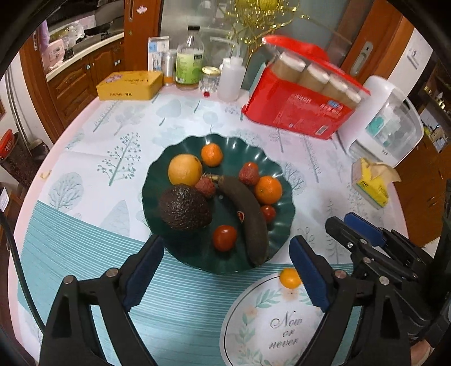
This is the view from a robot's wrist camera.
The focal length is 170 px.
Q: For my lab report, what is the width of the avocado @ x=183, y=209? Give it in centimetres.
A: 6.0
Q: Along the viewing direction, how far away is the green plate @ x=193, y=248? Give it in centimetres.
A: 22.3
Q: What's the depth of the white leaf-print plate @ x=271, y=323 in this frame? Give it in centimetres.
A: 19.3
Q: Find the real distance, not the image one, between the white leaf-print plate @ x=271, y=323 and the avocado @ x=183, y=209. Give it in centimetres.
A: 20.9
